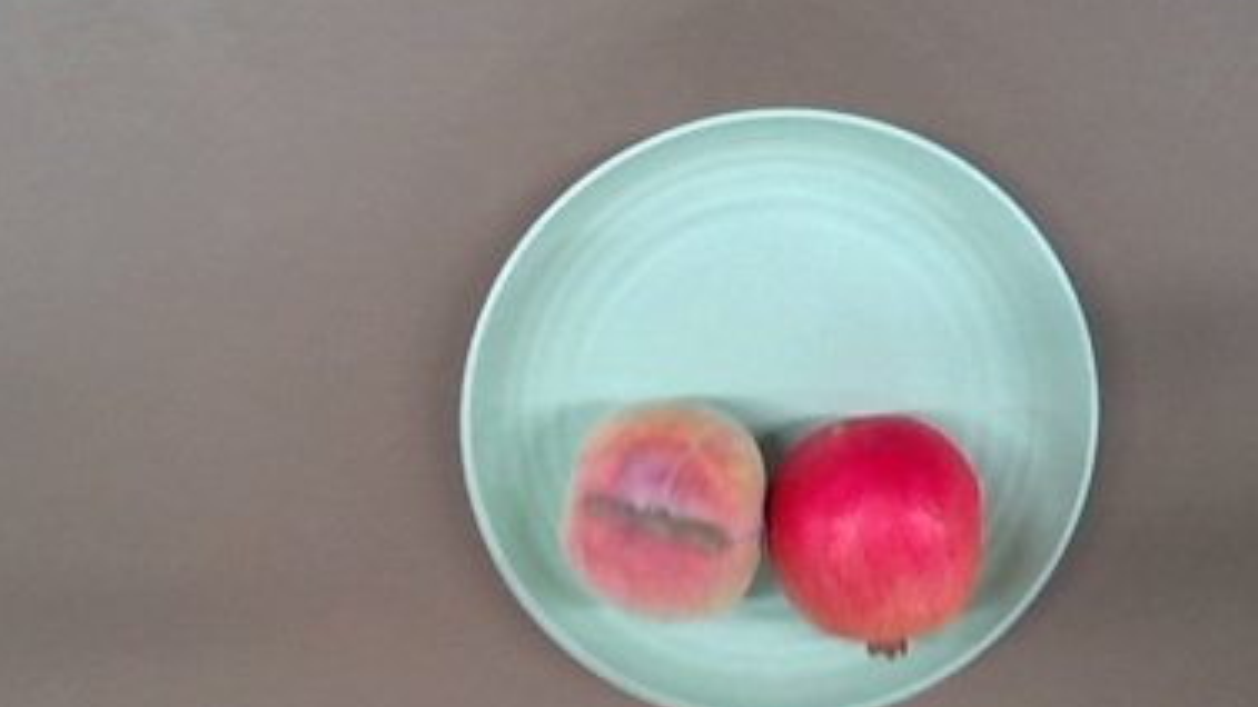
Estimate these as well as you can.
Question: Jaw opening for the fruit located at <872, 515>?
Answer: 0.071 m

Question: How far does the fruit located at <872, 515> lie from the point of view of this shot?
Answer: 0.420 m

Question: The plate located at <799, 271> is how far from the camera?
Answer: 0.459 m

